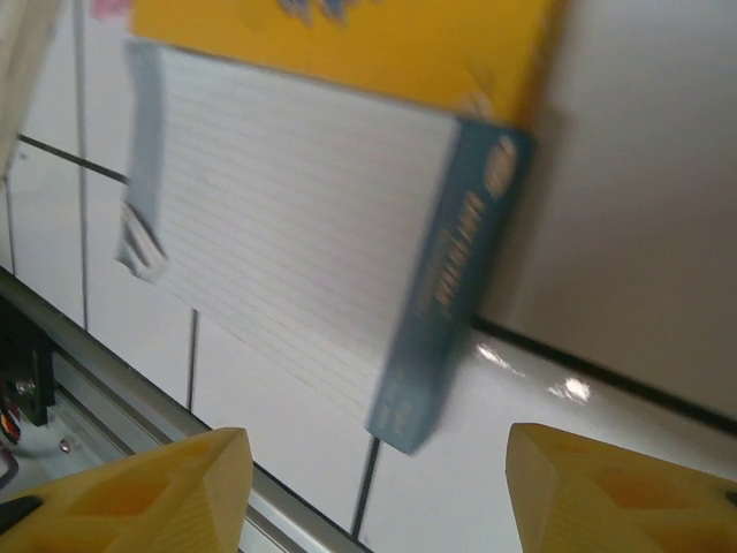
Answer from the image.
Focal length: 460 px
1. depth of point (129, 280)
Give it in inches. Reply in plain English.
From the viewpoint of this photo, point (129, 280) is 8.9 inches away.
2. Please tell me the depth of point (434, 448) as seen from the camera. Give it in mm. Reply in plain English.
From the lens, point (434, 448) is about 140 millimetres away.
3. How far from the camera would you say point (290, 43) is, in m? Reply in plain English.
From the viewpoint of this photo, point (290, 43) is 0.126 metres away.
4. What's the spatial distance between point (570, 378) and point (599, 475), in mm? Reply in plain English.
The 3D distance between point (570, 378) and point (599, 475) comes to 47 millimetres.
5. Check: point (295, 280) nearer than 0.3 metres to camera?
Yes.
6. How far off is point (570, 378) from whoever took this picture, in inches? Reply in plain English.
From where the picture was taken, point (570, 378) is about 4.5 inches away.
